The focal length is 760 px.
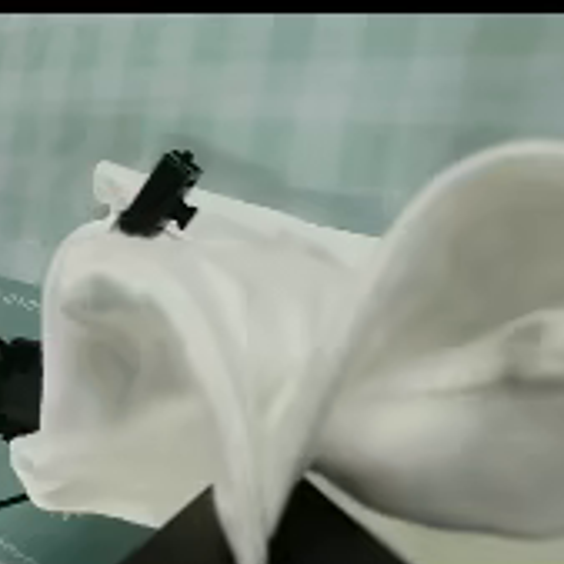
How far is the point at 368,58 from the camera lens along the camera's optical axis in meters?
0.48

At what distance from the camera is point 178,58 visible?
0.58 metres

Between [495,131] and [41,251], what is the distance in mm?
434

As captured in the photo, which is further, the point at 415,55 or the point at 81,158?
the point at 81,158

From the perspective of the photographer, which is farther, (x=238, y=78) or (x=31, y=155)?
(x=31, y=155)

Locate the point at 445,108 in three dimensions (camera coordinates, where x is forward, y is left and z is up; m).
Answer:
(0.444, -0.092, 0.098)

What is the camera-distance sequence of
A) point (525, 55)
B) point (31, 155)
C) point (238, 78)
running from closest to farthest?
point (525, 55)
point (238, 78)
point (31, 155)

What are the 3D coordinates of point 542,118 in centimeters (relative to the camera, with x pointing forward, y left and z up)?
(41.0, -13.5, 8.4)

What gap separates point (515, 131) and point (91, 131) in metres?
0.37

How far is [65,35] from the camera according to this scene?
0.68m

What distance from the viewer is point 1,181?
73.9 centimetres

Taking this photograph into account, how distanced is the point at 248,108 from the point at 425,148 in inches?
5.59

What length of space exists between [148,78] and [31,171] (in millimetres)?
171

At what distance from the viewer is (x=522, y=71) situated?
418mm

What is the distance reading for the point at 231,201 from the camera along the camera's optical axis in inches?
21.35

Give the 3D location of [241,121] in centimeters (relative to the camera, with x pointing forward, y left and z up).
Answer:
(54.0, 2.8, 11.1)

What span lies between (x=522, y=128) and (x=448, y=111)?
4.5 cm

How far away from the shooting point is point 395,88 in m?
0.47

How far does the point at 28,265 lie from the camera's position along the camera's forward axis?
0.71 meters

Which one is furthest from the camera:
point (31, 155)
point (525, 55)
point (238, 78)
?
point (31, 155)

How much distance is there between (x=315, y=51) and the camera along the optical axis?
0.50 m

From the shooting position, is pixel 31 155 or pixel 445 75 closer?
pixel 445 75
